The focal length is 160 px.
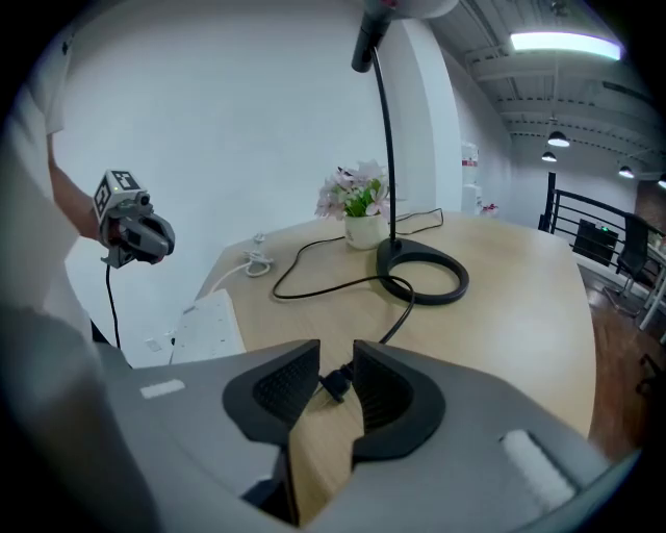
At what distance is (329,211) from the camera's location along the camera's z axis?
34.2cm

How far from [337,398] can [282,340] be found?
0.098m

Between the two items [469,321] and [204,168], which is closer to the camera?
[469,321]

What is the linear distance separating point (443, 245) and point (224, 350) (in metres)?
0.462

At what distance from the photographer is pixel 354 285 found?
0.259 m

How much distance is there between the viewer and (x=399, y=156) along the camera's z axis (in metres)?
0.957

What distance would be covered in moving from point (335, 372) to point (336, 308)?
0.324 feet

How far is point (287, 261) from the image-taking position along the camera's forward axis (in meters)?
0.387

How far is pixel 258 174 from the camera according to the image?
2.122 ft

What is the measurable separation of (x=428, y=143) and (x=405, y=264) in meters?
1.076

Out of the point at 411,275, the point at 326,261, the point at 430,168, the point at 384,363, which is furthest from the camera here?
the point at 430,168

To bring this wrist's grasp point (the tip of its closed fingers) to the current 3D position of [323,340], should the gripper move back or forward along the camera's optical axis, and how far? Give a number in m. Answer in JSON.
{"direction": "forward", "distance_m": 0.066}

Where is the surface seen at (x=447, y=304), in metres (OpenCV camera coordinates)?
(0.155, 0.054, 0.183)

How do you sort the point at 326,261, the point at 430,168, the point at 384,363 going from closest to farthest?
the point at 384,363
the point at 326,261
the point at 430,168

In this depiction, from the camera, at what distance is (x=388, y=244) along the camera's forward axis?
1.112 feet

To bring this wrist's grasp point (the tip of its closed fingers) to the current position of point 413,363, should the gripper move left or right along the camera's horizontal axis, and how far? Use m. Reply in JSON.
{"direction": "right", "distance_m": 0.051}

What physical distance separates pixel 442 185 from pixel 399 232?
0.909 meters

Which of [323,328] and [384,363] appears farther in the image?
[323,328]

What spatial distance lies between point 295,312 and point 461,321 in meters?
0.223

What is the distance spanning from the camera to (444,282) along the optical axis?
0.729 ft

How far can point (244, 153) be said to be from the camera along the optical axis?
57.9 cm

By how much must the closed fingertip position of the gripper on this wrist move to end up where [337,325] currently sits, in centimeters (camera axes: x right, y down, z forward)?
(1.2, 2.3, 8.3)

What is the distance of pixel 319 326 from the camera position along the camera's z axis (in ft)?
0.633

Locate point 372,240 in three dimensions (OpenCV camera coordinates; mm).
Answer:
(91, -57, 366)

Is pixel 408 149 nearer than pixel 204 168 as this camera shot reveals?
No

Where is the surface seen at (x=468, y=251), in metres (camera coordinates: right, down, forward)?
(0.310, -0.031, 0.295)

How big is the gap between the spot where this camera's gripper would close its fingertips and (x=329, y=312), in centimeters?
10.7
